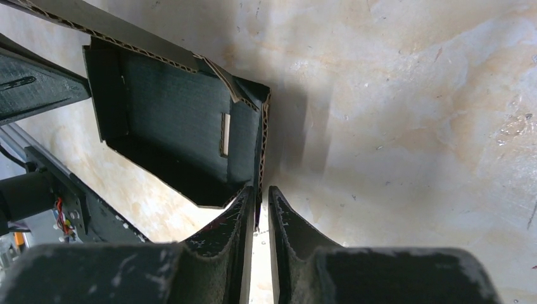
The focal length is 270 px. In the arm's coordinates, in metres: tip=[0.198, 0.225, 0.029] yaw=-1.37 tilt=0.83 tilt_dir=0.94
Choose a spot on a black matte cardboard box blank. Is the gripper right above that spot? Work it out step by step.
Black matte cardboard box blank: at (182, 113)
Where the gripper would land: (280, 181)
Gap right in the image ≈ -0.081 m
Gap up in the image ≈ 0.034 m
Image right, in the arm's axes = (cos(yaw), sin(yaw)) = (cos(-1.37), sin(-1.37)) = (0.199, -0.980)
Image up, in the arm's axes = (-sin(yaw), cos(yaw)) = (0.980, 0.199)
Move = gap right × image right + gap up × image up = -0.081 × (0.199, -0.980) + 0.034 × (0.980, 0.199) = (0.017, 0.086) m
New position = tip + move = (0.198, 0.225) + (0.017, 0.086) = (0.215, 0.311) m
Length of the move = √(0.017² + 0.086²) = 0.088 m
Lined up (within 0.02 m)? 0.088 ≥ 0.02, so no
